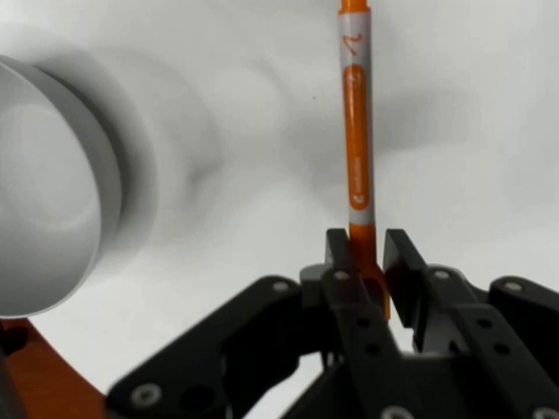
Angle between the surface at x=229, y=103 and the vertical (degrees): 90 degrees
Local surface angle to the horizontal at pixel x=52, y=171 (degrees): 1 degree
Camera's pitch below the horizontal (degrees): 67 degrees
